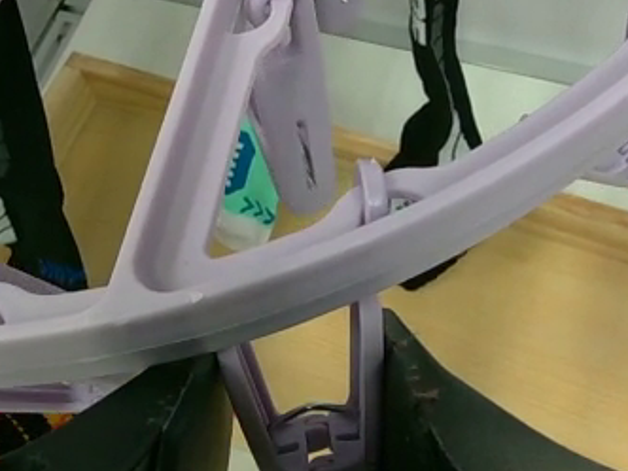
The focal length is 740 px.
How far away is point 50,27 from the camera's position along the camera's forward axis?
2.282 feet

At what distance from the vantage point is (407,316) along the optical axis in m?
0.54

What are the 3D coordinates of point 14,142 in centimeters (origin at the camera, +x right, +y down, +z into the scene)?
(-15.1, -4.7, 36.7)

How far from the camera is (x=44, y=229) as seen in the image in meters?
0.41

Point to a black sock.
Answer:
[437,6]

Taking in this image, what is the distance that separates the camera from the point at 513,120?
0.61 metres

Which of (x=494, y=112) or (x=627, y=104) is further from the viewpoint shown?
(x=494, y=112)

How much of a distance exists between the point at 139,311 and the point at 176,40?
23.55 inches

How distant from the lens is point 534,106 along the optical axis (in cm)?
60.9

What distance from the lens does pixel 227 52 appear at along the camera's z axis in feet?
0.41

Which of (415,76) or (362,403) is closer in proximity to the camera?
(362,403)

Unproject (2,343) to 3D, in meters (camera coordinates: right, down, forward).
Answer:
(-0.045, 0.016, 0.105)

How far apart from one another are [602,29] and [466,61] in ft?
0.36

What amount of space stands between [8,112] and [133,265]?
286 mm

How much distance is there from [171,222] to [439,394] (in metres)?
0.05

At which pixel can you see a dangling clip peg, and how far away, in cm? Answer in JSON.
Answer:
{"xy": [324, 451], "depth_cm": 12.4}

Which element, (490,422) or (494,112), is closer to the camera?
(490,422)

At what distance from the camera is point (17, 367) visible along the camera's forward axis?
109 millimetres

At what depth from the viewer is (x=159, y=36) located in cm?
66.4
